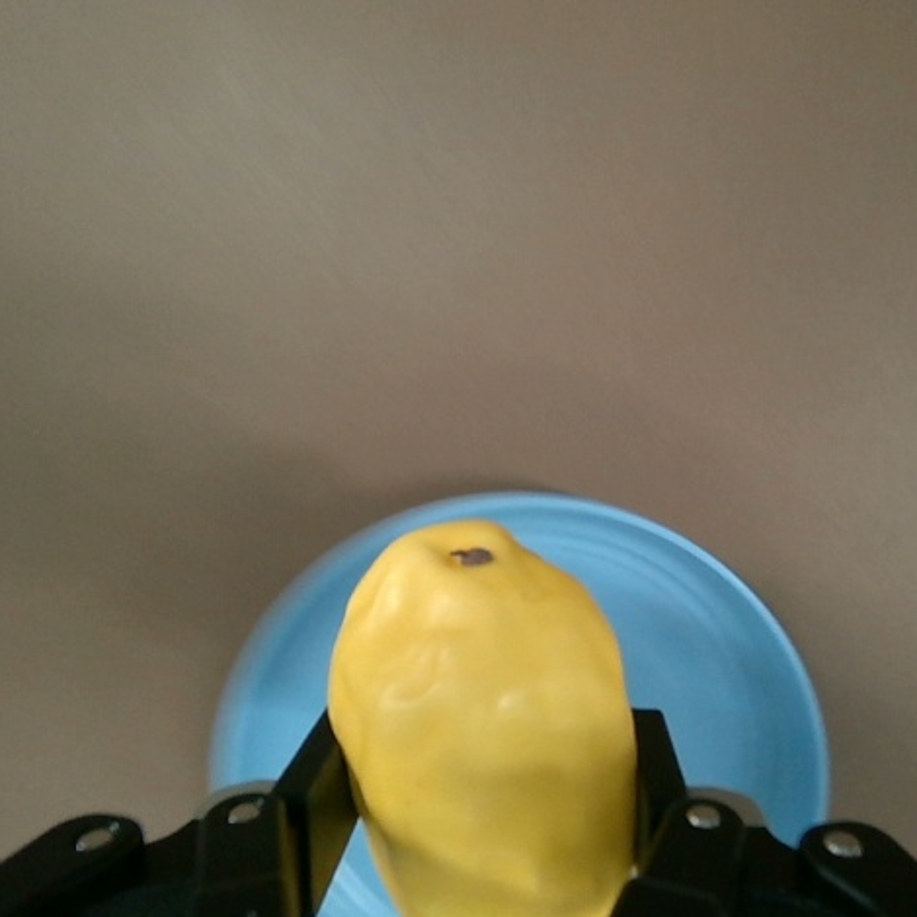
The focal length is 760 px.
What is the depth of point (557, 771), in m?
0.13
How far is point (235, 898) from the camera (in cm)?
9.1
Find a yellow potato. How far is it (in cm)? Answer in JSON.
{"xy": [477, 724], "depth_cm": 12.8}
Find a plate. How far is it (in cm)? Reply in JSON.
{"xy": [722, 644], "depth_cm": 25.4}
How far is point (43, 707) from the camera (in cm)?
26.5
